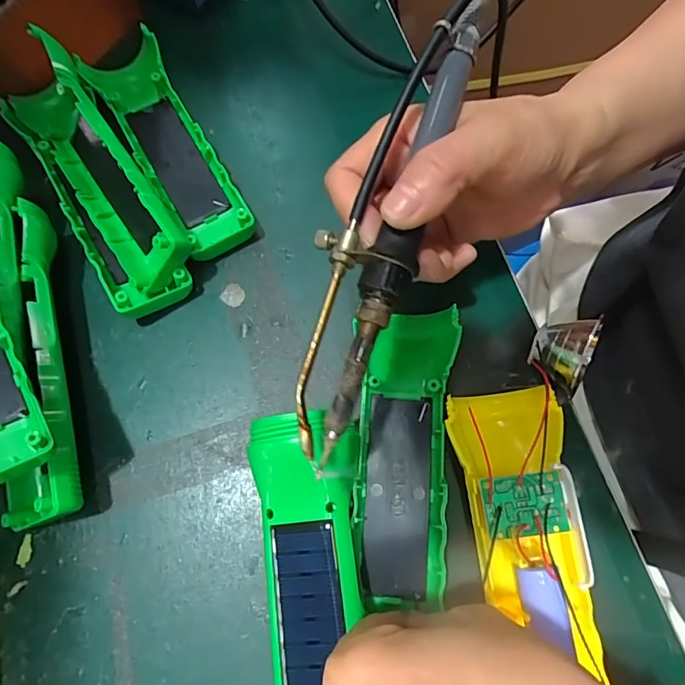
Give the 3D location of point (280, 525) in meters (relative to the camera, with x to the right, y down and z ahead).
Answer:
(-0.027, 0.080, 0.202)

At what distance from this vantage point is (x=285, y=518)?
20.2cm

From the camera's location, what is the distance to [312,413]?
204mm

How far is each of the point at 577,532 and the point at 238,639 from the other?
6.31 inches

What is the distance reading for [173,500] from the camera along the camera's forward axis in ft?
0.769

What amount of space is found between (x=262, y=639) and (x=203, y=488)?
0.244ft

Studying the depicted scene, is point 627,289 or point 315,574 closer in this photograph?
point 315,574

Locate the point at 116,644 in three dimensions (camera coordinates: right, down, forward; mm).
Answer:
(-106, 141, 216)

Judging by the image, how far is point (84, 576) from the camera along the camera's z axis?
225mm

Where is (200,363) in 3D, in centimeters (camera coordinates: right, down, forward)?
(-7.9, 1.2, 25.5)

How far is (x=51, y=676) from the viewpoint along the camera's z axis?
0.697ft

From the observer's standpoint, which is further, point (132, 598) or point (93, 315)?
point (93, 315)

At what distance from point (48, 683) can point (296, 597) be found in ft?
0.414

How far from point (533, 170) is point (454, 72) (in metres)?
0.053

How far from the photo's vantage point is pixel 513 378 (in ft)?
0.817

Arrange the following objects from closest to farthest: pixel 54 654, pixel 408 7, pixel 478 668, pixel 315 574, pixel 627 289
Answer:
1. pixel 478 668
2. pixel 315 574
3. pixel 54 654
4. pixel 627 289
5. pixel 408 7

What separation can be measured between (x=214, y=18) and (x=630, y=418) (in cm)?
38.5

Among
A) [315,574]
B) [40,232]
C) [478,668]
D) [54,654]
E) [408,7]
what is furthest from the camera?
[408,7]

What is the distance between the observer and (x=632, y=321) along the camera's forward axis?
0.928 ft

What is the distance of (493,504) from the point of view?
0.669ft

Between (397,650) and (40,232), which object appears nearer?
(397,650)

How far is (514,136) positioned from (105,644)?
0.927 ft

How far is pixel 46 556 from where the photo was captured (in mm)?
228
